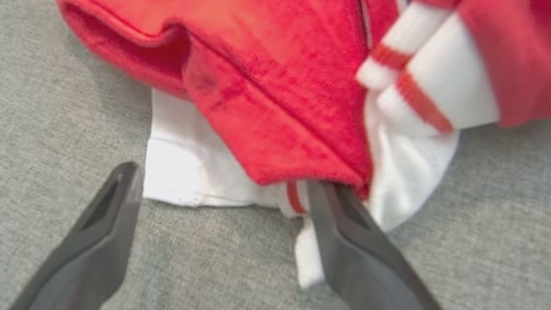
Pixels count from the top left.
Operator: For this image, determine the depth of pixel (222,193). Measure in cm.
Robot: 12.5 centimeters
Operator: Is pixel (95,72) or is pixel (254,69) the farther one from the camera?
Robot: pixel (95,72)
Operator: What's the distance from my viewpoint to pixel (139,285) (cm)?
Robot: 11.6 centimeters
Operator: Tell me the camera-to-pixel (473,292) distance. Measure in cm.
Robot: 11.0 centimeters
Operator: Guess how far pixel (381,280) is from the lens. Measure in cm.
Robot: 7.6 centimeters
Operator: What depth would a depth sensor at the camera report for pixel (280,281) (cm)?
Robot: 11.4 centimeters
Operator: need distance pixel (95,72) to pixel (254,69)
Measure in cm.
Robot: 9.2 centimeters
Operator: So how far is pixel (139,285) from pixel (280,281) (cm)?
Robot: 4.0 centimeters
